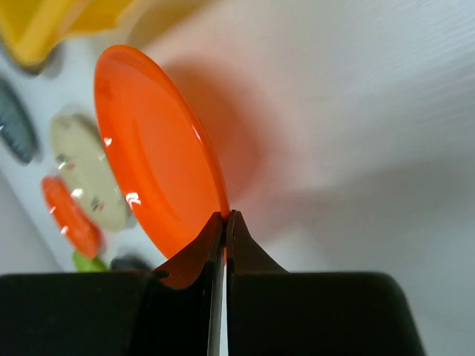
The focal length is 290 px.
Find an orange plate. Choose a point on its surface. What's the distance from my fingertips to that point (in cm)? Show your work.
Where the fingertips would meet: at (228, 218), depth ≈ 14.9 cm
Orange plate: at (73, 222), depth ≈ 46.2 cm
Forward = object depth − fingertip depth = 46.2 − 14.9 = 31.3 cm
Right of the fingertips ≈ -25.8 cm
Down from the fingertips ≈ 4.9 cm
Total distance = √(forward² + right² + down²) = √(31.3² + (-25.8)² + 4.9²) = 40.9 cm
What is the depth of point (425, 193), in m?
0.134
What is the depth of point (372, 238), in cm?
16.1
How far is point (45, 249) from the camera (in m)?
0.792
